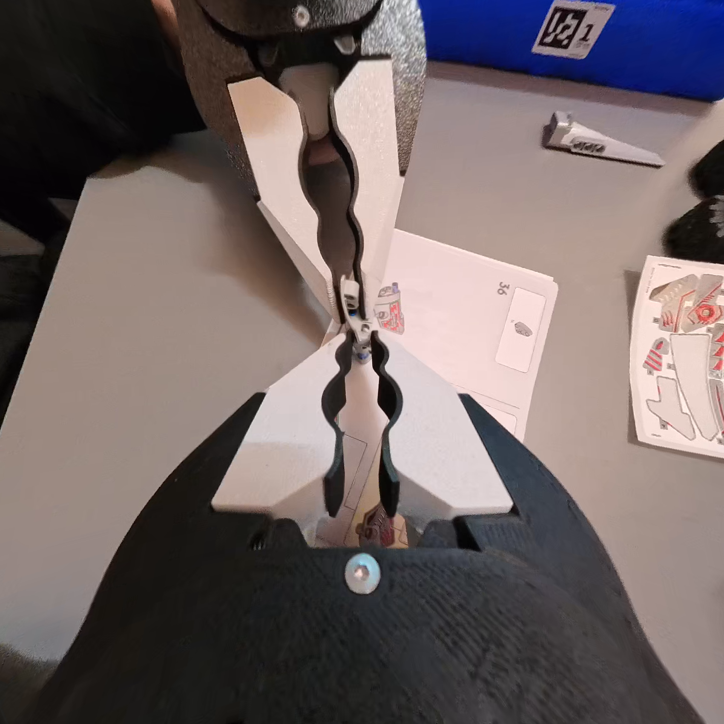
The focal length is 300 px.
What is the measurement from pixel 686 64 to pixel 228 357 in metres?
0.385

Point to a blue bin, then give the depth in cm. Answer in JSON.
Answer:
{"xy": [509, 39], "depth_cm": 22.9}

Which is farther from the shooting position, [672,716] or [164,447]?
[164,447]

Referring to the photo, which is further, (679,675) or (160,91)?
(160,91)

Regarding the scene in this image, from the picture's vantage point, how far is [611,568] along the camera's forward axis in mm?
54

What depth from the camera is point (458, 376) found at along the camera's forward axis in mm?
182

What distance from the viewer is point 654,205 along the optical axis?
21.5 centimetres

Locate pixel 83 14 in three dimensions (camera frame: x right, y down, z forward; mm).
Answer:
(-152, -190, 166)

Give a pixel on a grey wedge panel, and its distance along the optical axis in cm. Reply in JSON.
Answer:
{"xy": [599, 143], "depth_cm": 22.0}

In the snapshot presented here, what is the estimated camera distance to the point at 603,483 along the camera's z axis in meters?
0.167

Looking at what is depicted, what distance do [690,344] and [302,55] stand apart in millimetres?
259

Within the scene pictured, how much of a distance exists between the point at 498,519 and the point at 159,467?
17.8cm

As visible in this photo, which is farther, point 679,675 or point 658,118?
point 658,118

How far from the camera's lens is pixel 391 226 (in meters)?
0.140

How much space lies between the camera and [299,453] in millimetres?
75

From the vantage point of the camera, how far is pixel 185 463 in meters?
0.072

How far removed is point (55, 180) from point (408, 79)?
267 mm

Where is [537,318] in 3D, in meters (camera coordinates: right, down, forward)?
(0.111, -0.028, 0.192)

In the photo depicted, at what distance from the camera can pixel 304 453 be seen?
0.075 metres
